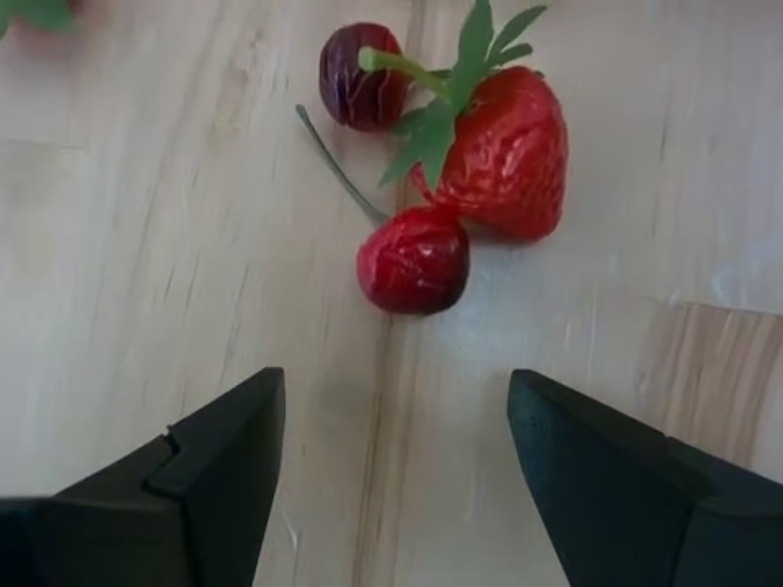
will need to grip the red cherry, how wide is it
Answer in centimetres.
Around 2.3cm

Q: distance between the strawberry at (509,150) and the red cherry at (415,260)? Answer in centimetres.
Around 2.6cm

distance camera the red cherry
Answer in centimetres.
Around 10.3cm

